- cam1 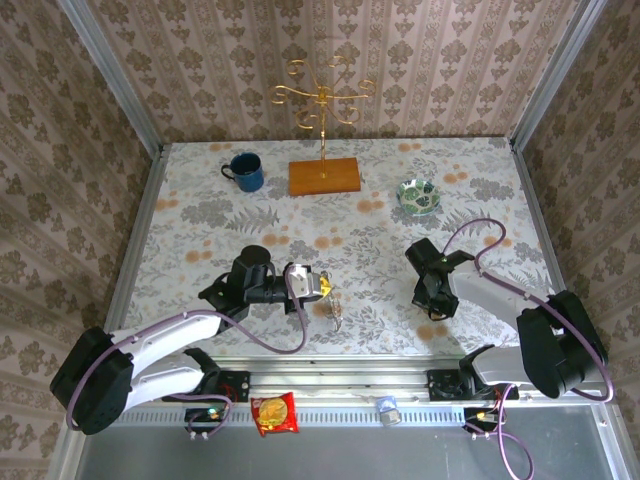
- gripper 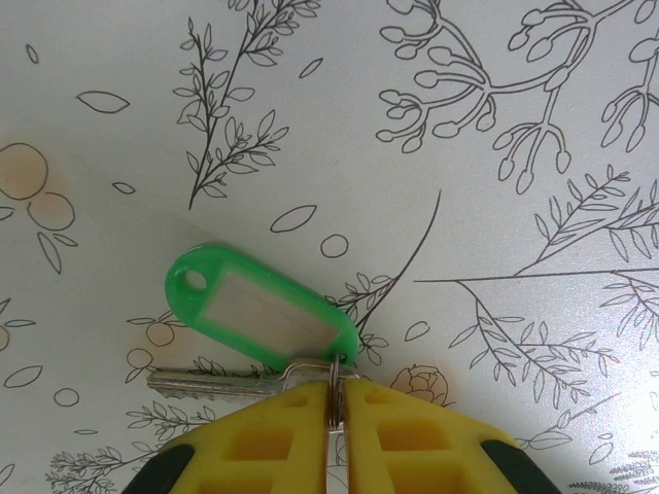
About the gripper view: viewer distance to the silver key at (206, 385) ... 4 inches
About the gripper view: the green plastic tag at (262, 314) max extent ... 2 inches
